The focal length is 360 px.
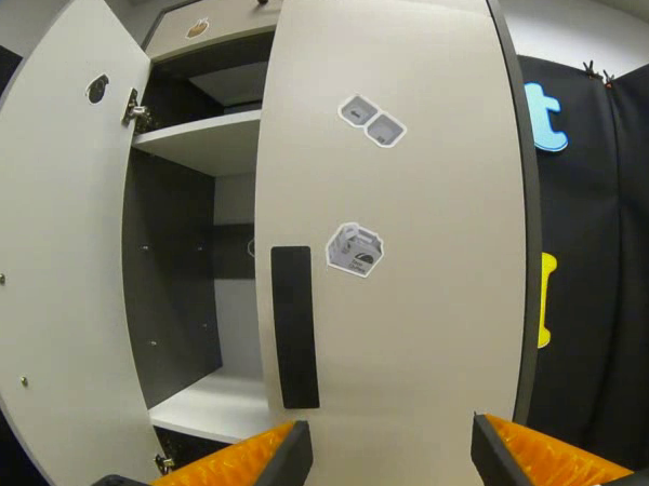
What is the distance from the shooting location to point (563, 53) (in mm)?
971

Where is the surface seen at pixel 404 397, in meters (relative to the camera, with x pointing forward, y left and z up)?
(0.293, -0.072, -0.168)

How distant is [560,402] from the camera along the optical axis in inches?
32.19

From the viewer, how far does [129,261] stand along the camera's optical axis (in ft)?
1.395

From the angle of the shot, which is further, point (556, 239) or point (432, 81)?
point (556, 239)

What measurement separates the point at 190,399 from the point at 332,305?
0.371 m

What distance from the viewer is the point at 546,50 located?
38.59 inches

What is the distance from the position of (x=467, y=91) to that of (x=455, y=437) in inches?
16.02

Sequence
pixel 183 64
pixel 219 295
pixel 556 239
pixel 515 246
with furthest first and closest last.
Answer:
pixel 556 239, pixel 219 295, pixel 183 64, pixel 515 246

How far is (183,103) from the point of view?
53.0cm

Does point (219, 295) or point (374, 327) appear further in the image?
point (219, 295)

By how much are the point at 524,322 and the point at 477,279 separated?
0.069m

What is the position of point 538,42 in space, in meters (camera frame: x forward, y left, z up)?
(0.989, -0.806, 0.965)

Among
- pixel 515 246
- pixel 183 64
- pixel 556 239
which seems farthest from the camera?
pixel 556 239

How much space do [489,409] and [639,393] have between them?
90.9 centimetres

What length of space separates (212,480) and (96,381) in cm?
34.5

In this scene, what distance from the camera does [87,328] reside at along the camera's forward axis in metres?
0.323

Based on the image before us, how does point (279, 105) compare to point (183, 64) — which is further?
point (183, 64)

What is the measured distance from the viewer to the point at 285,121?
1.050 ft

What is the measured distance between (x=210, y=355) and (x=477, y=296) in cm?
54.6

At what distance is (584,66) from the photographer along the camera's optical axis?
0.900m

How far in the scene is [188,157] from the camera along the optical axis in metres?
0.514

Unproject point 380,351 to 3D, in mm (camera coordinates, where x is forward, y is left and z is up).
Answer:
(297, -49, -112)
